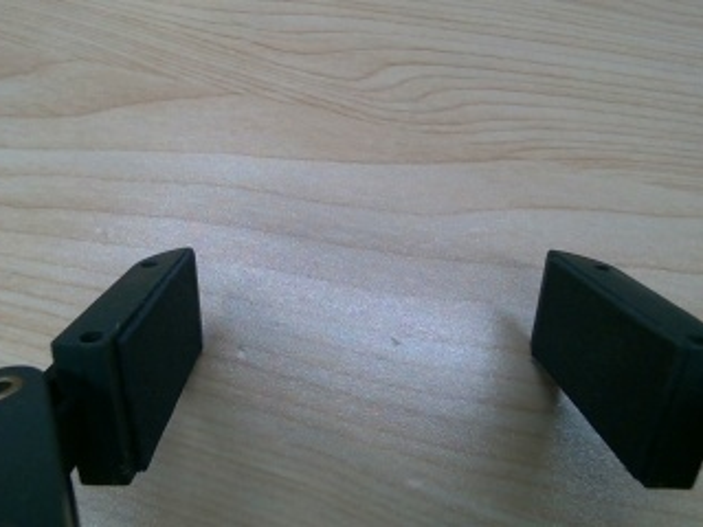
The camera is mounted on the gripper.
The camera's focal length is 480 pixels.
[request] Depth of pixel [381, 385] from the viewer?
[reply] 99 millimeters
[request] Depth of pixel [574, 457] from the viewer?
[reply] 94 millimeters
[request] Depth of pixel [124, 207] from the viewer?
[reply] 116 millimeters
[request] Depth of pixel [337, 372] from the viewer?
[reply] 100 millimeters
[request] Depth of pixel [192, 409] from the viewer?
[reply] 95 millimeters
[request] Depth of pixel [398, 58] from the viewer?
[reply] 146 millimeters
